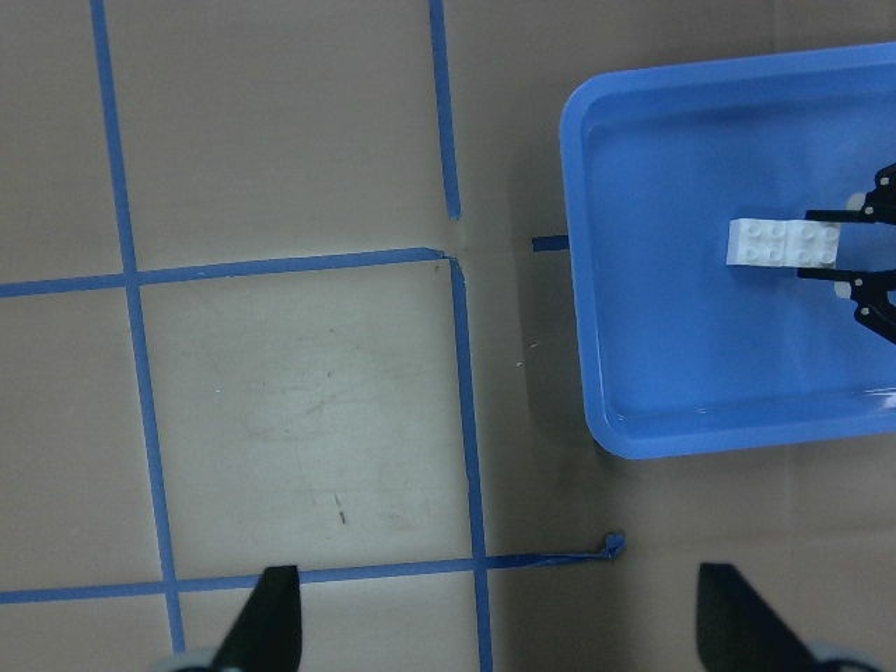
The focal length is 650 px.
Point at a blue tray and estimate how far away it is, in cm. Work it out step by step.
Location: (710, 356)
Edges: (725, 61), (760, 445)
Size in the image = √((760 − 725)² + (445 − 61)²) = 386 px
True size ≈ 26.1 cm
Depth = focal length × true size ÷ size in the image = 650 × 26.1 ÷ 386 = 44.0 cm
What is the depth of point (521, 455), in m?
0.491
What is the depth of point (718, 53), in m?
0.461
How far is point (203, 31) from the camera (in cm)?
46.2
